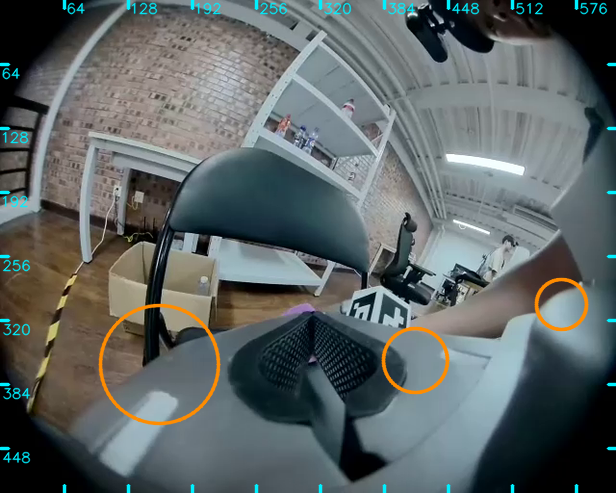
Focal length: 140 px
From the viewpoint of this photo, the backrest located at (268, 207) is 24.1 cm away.
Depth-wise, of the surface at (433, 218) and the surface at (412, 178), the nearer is the surface at (412, 178).
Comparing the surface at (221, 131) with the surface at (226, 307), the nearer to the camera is the surface at (226, 307).
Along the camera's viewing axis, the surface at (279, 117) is 106.5 cm out.
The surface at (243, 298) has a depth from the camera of 92.9 cm.
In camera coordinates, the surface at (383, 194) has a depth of 232.0 cm.
